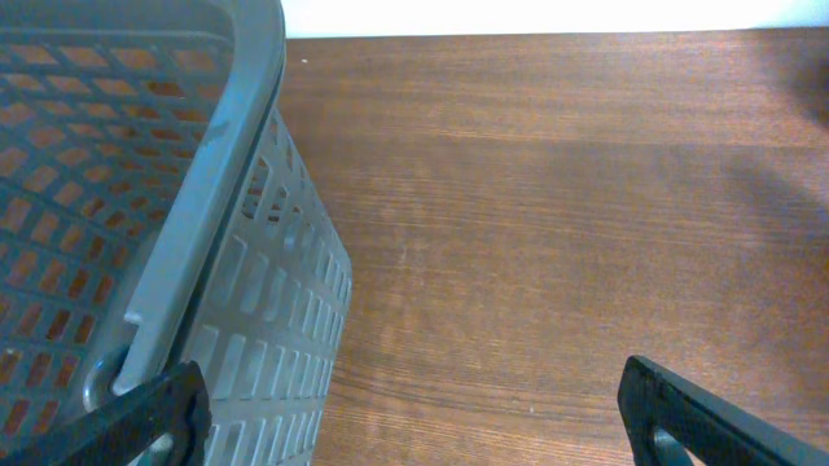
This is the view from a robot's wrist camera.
**Question:** Relative to my gripper, is the grey basket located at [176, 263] on the left or the right?
A) right B) left
**Answer:** B)

**Question:** what's the forward distance to the grey basket from the fingertips along the gripper's pointing direction
A) 2 cm B) 3 cm C) 1 cm
**Answer:** B)

**Question:** My camera shows the grey basket; should I move up or down in this frame to point straight at it?
A) down B) up
**Answer:** B)

